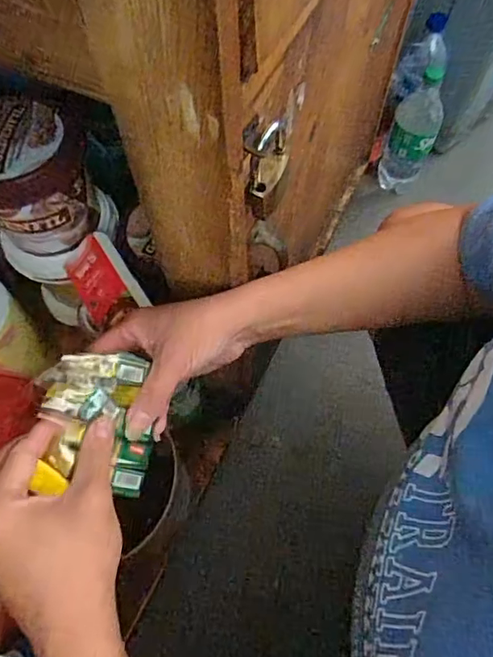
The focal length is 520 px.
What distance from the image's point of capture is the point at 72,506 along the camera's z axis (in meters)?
0.325

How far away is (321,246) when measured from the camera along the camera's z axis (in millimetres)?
879

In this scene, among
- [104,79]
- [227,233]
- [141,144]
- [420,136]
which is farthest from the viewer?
[420,136]

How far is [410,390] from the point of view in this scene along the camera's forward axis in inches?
22.95

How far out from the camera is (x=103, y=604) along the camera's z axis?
31.1 cm

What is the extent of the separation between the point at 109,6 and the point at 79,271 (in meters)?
0.354

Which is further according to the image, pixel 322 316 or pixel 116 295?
pixel 116 295

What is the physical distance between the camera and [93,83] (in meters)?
0.291

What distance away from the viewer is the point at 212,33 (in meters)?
0.227

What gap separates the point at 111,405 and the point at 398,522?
219 mm

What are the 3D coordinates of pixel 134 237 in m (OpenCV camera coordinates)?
(-0.131, -0.106, 0.599)

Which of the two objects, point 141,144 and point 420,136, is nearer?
point 141,144

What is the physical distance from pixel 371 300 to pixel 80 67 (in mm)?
293

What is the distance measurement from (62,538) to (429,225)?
38.5 centimetres

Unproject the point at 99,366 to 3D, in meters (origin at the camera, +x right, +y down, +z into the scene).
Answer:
(-0.105, 0.027, 0.375)

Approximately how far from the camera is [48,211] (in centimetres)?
50.7

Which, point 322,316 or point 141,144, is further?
point 322,316

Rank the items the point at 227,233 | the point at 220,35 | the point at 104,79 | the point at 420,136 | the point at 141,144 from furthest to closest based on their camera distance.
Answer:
the point at 420,136 > the point at 227,233 > the point at 141,144 > the point at 104,79 > the point at 220,35

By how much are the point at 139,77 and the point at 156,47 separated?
0.029 metres

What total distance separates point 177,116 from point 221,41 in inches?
2.39

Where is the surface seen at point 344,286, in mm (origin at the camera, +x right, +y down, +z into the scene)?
(85, -37, 444)

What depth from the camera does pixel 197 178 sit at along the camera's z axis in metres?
0.328

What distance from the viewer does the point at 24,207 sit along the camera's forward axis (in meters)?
0.490
